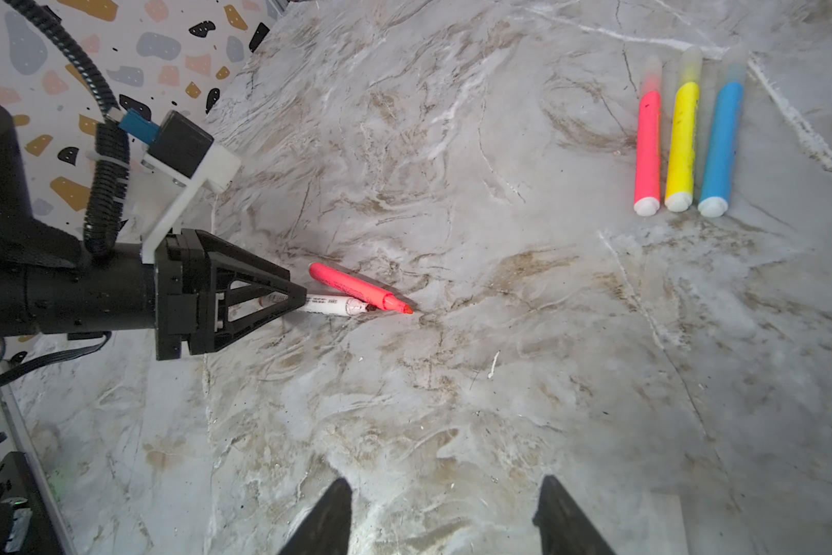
jaw tip to the blue marker located at x=714, y=198 distance - 235 mm.
TCP vertical move in camera frame for the yellow marker located at x=690, y=65 - Up.
the yellow marker located at x=690, y=65 left-right relation to gripper - Right.
end effector advance needed to reach the yellow marker located at x=690, y=65 - 248 mm.
